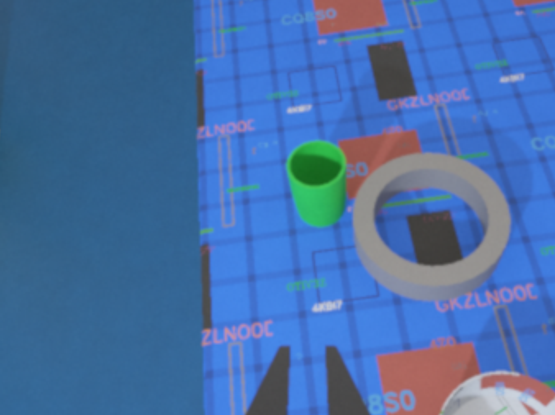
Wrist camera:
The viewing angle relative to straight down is 33 degrees.
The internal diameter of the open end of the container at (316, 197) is 35 mm.
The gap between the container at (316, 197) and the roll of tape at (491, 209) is 8 mm.
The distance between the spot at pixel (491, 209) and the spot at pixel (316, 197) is 117 mm.
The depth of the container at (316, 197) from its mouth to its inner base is 51 mm.
